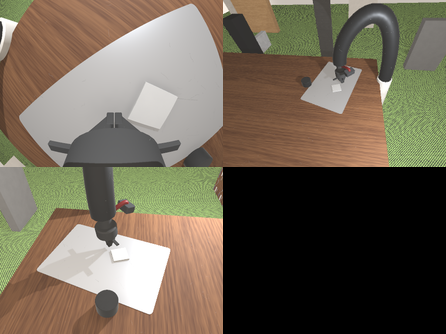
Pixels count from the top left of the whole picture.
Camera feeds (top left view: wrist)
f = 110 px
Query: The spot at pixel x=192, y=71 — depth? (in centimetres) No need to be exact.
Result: 13 centimetres
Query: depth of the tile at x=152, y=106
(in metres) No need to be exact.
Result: 0.13 metres
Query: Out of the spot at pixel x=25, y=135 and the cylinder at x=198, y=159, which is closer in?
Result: the cylinder at x=198, y=159
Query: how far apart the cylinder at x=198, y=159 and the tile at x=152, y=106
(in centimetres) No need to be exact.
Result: 17 centimetres
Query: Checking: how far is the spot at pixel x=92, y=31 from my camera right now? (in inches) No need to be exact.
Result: 5 inches
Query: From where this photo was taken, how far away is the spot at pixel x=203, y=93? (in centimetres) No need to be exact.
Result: 13 centimetres
